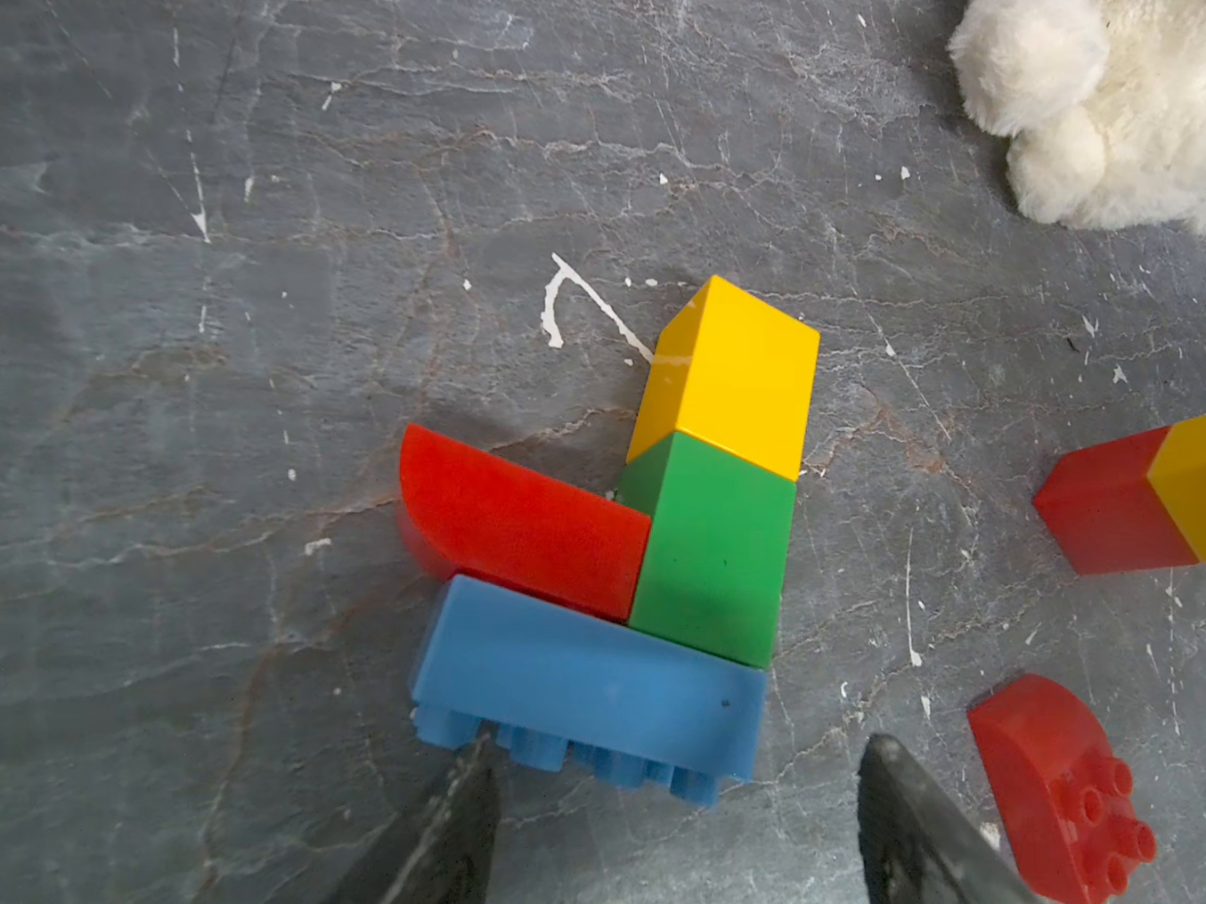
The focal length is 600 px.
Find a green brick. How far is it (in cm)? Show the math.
Location: (711, 583)
Opposite edges: (685, 644), (713, 447)
Apparent span = √((713 − 685)² + (644 − 447)²) = 199 px
Actual span ≈ 3.8 cm
Depth = focal length × actual span ÷ apparent span = 600 × 3.8 ÷ 199 = 11.5 cm
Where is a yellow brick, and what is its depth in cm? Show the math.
Location: (735, 353)
Opposite edges: (716, 446), (742, 290)
Apparent span = √((742 − 716)² + (446 − 290)²) = 158 px
Actual span ≈ 3.7 cm
Depth = focal length × actual span ÷ apparent span = 600 × 3.7 ÷ 158 = 14.1 cm
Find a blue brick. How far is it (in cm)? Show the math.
Location: (652, 705)
Opposite edges: (423, 652), (753, 756)
Apparent span = √((753 − 423)² + (756 − 652)²) = 346 px
Actual span ≈ 6.4 cm
Depth = focal length × actual span ÷ apparent span = 600 × 6.4 ÷ 346 = 11.1 cm
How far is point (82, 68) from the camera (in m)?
0.12
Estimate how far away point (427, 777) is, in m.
0.12
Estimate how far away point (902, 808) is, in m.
0.08
